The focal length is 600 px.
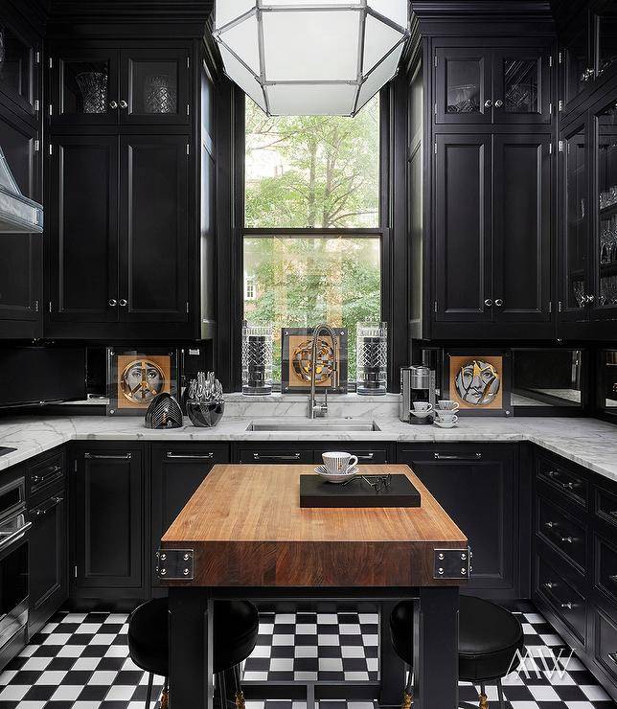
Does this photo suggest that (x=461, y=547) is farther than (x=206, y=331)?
No

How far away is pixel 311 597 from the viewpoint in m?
1.58

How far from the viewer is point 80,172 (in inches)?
135

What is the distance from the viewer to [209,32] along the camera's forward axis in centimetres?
345

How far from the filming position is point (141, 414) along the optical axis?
12.5 ft

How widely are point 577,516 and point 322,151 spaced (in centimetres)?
270

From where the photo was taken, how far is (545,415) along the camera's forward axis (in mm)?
3816

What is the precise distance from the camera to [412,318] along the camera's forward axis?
3.84 metres

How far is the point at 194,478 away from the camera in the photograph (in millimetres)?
3209

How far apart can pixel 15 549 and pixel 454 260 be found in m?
2.66

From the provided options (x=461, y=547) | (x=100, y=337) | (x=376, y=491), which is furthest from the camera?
(x=100, y=337)

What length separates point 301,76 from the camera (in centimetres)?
193

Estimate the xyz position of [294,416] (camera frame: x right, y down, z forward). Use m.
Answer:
(-0.09, 0.40, 3.86)

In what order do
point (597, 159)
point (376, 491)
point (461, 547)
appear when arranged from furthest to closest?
point (597, 159) → point (376, 491) → point (461, 547)

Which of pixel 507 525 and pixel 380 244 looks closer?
pixel 507 525

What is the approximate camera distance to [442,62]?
3.43 metres

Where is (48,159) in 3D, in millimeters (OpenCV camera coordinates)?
(-1478, -1108, 3414)

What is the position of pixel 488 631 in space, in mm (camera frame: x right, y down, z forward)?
(532, 821, 1779)

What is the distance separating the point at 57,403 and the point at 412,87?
3003mm

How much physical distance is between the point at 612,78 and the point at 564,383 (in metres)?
1.78

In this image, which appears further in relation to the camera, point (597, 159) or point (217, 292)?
point (217, 292)

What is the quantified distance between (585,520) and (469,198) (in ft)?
6.05

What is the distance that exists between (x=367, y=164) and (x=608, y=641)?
3012 millimetres
